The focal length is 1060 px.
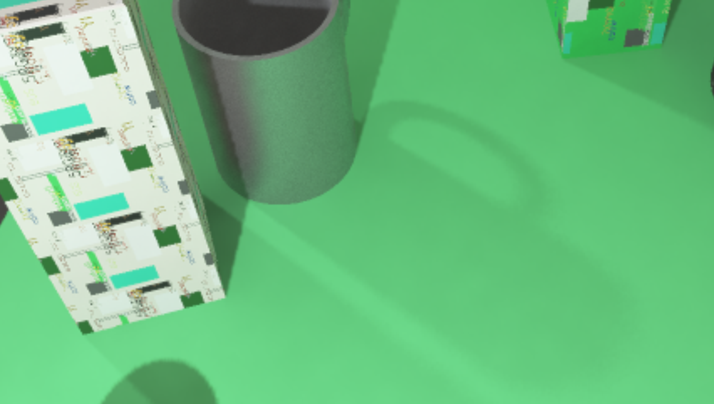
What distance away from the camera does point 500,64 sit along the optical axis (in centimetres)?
60.4

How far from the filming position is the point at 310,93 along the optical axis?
49.9cm

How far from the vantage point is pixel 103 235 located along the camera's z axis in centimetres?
46.3

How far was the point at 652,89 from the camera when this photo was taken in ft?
1.917

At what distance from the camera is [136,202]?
45.2 cm

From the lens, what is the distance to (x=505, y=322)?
0.502 m

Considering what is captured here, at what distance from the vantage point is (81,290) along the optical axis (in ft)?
1.604
